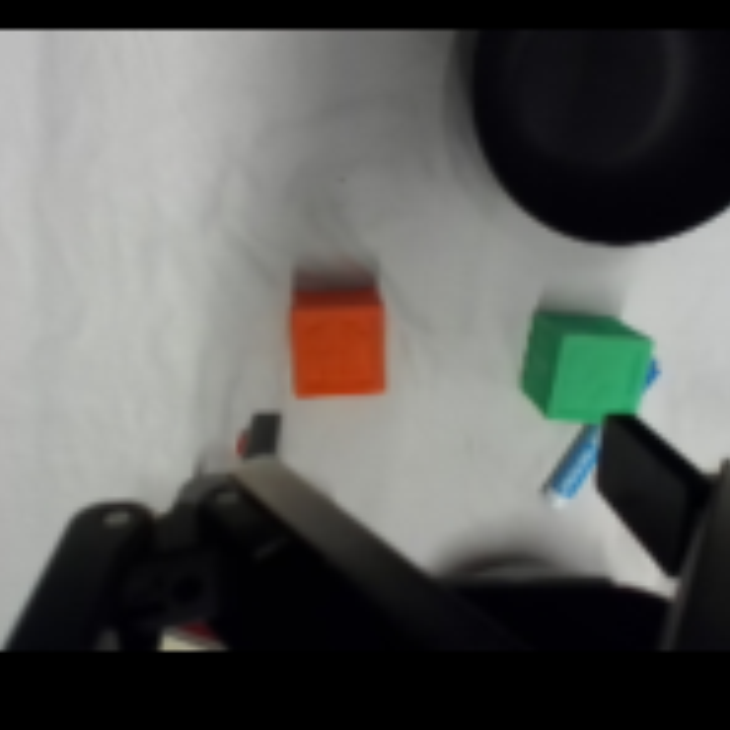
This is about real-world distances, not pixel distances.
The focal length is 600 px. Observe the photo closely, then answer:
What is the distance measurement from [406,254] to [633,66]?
170 mm

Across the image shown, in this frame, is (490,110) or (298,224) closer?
(490,110)

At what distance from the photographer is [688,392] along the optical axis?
1.439 ft

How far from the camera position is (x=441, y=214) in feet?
1.256

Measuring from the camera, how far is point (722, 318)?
1.385ft

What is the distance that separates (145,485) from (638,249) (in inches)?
14.86

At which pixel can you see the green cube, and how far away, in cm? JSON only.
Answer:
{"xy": [584, 362], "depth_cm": 37.1}

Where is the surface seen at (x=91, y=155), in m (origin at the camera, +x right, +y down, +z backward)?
(-0.168, -0.129, -0.352)

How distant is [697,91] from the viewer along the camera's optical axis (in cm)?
35.8

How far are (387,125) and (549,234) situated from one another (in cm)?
12.6

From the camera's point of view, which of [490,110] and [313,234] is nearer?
[490,110]

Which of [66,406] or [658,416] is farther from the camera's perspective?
[658,416]

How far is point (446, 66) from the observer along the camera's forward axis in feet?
1.163

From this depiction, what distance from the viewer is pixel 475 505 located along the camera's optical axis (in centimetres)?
45.5

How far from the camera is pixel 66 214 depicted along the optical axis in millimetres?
362

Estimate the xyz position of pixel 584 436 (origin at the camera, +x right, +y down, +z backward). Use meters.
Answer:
(0.156, 0.051, -0.442)

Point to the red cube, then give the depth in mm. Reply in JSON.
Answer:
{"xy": [337, 337], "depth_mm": 354}

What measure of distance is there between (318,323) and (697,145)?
24.2cm

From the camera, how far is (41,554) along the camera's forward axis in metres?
0.441
